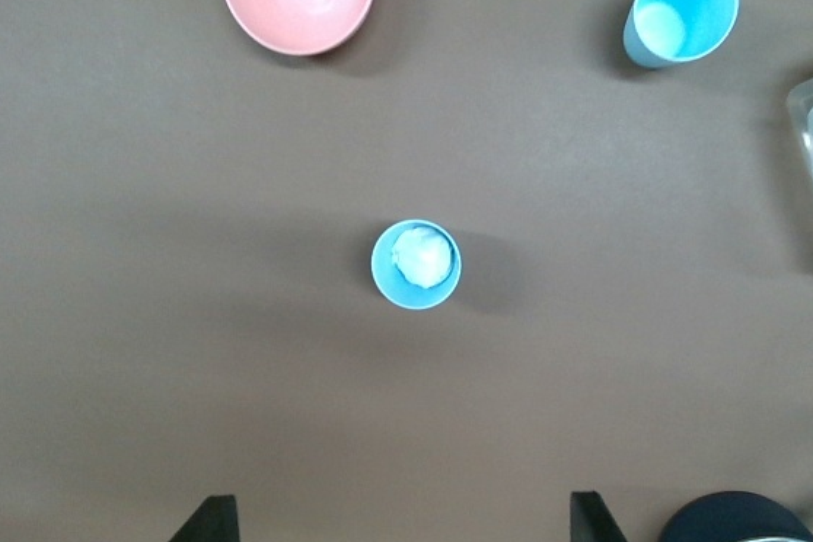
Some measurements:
Is the gap between the fingertips and the cup at x=415, y=255 smaller than 21 centimeters?
[A] Yes
[B] No
Answer: B
